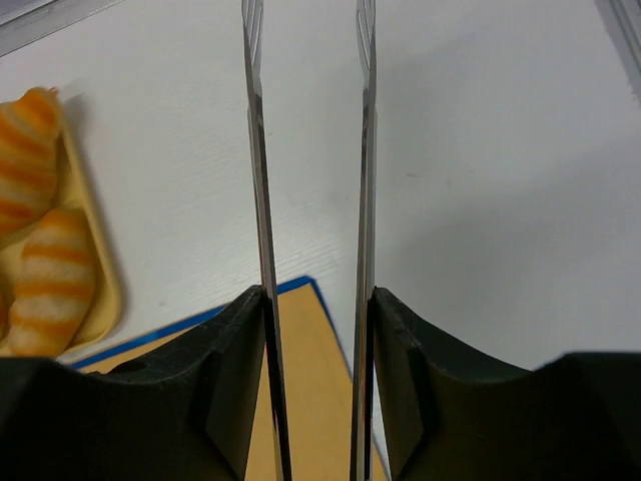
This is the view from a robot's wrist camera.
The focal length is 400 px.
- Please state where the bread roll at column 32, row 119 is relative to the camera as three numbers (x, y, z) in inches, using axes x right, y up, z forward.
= (-8.9, 3.7, 12.3)
